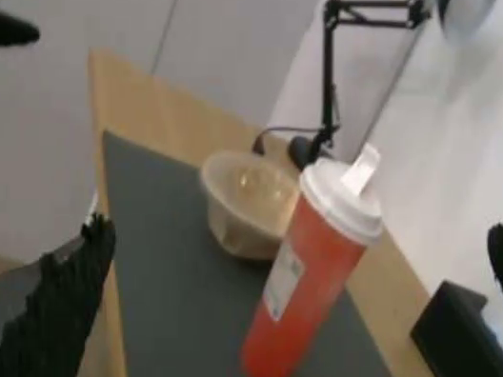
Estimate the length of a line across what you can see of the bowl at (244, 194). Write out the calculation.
Real span: about 14.4 cm
Opposite edges: (225, 249), (259, 156)
Span in the image = sqrt((259 - 225)^2 + (249 - 156)^2) = 99 px
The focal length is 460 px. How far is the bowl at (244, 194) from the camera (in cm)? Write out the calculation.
Depth = focal length * real span / span in the image = 460 * 14.4 / 99 = 66.9 cm
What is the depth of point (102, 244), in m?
0.120
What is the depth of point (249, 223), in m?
0.575
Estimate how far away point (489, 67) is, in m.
0.940
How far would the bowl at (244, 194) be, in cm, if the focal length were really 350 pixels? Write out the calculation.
Depth = focal length * real span / span in the image = 350 * 14.4 / 99 = 50.9 cm
